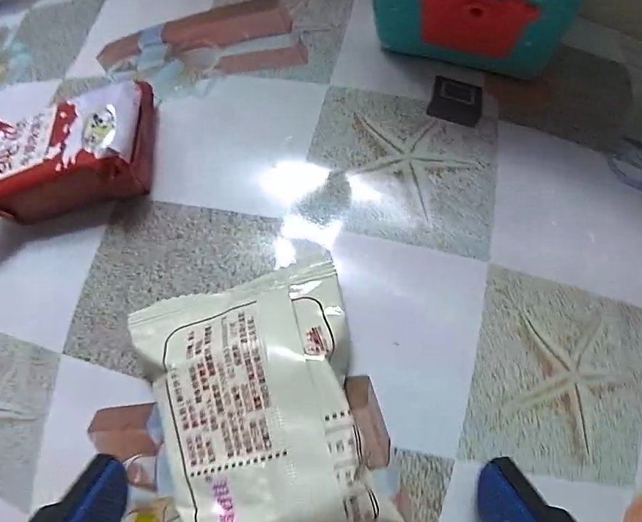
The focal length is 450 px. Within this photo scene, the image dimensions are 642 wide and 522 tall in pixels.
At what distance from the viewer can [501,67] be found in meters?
0.16

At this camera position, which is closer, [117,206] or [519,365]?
[519,365]

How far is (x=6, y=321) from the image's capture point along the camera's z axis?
0.457 ft

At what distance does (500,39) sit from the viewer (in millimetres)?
141

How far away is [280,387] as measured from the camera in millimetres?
108

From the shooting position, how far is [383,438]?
0.390ft

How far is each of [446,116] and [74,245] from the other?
0.14m

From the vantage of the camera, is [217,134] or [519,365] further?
[217,134]

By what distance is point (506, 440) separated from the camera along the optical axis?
116mm

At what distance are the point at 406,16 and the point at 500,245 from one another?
0.291ft

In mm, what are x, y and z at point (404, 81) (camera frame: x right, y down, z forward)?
(33, -71, 164)

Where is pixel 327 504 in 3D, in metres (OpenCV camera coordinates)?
(0.002, 0.057, 0.096)

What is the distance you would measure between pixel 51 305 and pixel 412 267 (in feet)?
0.41

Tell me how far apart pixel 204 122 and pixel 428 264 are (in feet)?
0.32

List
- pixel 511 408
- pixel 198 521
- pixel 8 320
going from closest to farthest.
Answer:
pixel 198 521 → pixel 511 408 → pixel 8 320

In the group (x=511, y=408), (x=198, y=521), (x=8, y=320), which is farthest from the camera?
(x=8, y=320)

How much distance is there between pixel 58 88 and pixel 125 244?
0.342ft

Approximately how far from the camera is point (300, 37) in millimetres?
176

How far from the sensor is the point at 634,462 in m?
0.11

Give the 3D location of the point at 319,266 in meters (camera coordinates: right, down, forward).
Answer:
(-0.001, 0.002, 0.137)

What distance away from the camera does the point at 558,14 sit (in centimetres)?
12.2

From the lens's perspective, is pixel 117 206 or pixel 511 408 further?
pixel 117 206

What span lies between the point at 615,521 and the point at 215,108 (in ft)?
0.67
